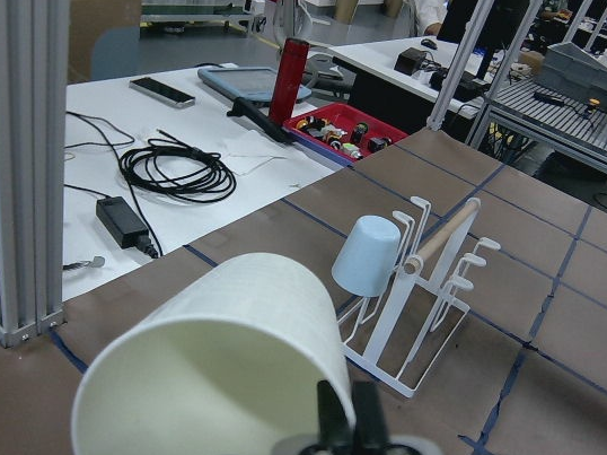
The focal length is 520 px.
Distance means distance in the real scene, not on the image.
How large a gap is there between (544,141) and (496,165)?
23.30 inches

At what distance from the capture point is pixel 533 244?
1.055 meters

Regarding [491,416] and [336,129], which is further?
[336,129]

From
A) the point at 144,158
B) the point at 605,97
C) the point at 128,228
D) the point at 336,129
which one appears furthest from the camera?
the point at 605,97

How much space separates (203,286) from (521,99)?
2110 millimetres

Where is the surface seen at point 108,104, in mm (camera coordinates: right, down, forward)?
(-463, -293, 1254)

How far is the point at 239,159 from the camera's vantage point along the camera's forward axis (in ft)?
3.904

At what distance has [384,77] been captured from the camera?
2079 millimetres

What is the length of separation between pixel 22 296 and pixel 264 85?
1.123 meters

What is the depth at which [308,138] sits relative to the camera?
1315mm

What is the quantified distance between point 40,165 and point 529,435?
0.623 m

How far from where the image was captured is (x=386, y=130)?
4.945ft

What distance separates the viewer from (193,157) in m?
1.132

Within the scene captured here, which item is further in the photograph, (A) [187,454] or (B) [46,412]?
(B) [46,412]

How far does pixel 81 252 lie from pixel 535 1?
1.642 m

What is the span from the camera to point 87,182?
3.186 ft

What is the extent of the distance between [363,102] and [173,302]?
2183 mm

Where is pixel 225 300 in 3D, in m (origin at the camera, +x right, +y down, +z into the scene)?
(-0.023, 0.022, 0.154)

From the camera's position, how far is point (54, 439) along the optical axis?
49.0cm

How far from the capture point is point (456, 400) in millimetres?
657

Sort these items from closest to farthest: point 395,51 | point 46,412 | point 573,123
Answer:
1. point 46,412
2. point 573,123
3. point 395,51

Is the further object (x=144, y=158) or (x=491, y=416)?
(x=144, y=158)

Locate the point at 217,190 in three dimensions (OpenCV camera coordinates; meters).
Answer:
(-0.174, -0.075, 1.061)
